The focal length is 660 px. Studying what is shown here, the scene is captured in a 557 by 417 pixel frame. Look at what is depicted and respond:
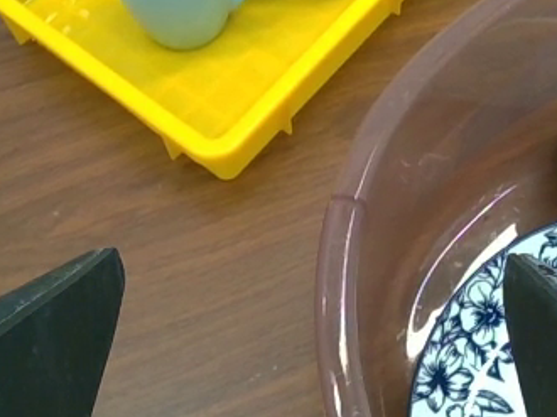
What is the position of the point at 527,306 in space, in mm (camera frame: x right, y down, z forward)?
(49, 19, 126)

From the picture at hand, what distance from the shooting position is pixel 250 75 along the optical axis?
0.454m

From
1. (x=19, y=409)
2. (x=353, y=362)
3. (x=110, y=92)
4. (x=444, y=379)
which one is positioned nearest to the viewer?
(x=19, y=409)

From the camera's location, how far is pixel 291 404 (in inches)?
14.45

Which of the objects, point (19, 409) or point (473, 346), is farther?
point (473, 346)

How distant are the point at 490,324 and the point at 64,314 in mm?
232

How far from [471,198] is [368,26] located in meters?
0.137

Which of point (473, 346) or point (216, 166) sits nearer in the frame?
point (473, 346)

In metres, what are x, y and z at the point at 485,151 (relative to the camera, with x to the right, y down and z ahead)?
(0.119, -0.033, 0.370)

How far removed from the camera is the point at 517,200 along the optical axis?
400mm

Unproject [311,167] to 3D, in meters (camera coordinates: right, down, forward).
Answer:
(0.022, -0.026, 0.424)

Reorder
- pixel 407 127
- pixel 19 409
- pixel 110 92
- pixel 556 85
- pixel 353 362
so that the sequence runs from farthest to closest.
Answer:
pixel 110 92 > pixel 556 85 > pixel 407 127 > pixel 353 362 > pixel 19 409

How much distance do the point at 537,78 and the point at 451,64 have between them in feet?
0.333

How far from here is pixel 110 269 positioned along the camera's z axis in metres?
0.147

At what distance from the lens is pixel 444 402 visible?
29.5 centimetres

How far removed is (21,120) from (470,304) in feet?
1.042

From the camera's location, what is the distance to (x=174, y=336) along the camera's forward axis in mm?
387

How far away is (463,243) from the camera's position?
1.283ft

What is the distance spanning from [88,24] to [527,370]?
430 millimetres

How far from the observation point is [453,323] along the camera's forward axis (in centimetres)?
30.2

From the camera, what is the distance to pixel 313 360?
1.230 feet

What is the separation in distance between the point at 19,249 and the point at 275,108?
17.9cm

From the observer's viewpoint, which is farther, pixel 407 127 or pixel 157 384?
pixel 157 384
